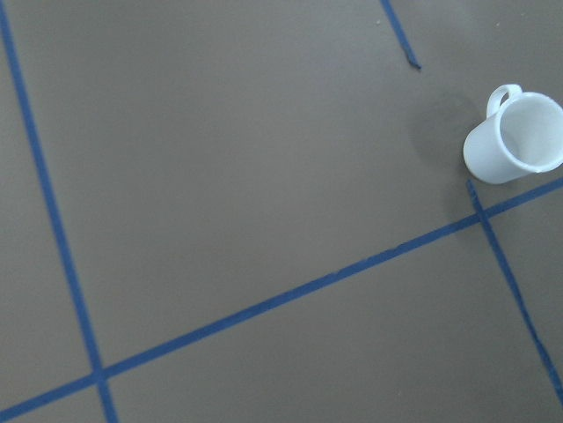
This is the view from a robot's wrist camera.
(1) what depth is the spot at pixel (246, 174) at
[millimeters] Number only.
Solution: 393
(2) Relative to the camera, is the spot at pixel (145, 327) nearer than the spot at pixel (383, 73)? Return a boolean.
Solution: true
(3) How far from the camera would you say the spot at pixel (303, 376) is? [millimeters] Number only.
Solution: 366
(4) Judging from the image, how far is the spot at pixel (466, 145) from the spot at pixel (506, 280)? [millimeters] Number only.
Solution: 137
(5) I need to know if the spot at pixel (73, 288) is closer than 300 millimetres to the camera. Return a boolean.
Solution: false
